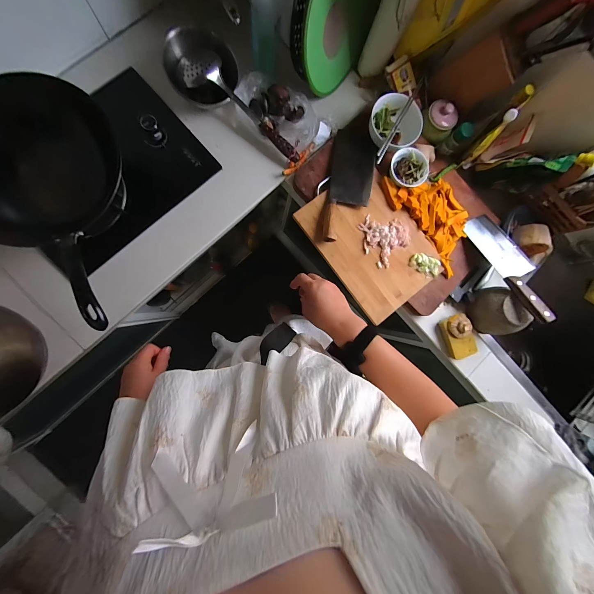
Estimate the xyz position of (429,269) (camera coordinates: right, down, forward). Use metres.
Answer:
(0.332, -0.069, 0.656)

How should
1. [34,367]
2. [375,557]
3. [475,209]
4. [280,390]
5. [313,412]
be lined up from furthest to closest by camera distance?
[475,209] → [34,367] → [280,390] → [313,412] → [375,557]

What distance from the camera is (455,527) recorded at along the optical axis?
0.451ft

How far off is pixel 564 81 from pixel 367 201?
50.2 cm

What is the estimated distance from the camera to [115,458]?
22.0 cm

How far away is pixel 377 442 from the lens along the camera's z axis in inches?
8.56

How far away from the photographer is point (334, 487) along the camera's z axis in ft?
0.574

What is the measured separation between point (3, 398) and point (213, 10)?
2.899 ft

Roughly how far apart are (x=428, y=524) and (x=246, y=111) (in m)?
0.772

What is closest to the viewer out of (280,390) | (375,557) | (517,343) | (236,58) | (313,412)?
(375,557)

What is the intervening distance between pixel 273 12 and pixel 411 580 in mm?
812

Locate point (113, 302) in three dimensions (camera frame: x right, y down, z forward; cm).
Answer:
(-42.4, 1.4, 60.4)

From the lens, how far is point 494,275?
0.710 m

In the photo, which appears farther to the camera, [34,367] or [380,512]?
[34,367]

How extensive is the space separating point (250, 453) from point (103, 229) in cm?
58.8

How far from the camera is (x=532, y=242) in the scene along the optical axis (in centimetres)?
67.8

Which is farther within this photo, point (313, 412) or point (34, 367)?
point (34, 367)

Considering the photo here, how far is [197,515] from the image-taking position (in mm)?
174

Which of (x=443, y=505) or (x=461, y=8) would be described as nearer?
(x=443, y=505)

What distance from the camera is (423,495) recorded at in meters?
0.155

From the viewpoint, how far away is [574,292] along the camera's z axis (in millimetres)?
916

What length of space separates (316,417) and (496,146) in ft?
2.759

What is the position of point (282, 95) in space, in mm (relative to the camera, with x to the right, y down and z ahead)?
(-36, -479, 622)
